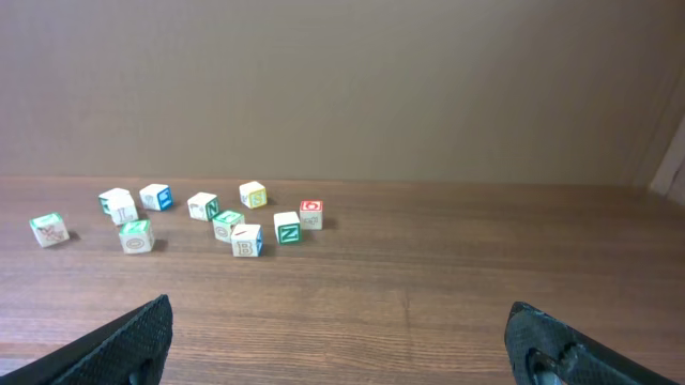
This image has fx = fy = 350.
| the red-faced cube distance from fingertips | 0.39 meters |
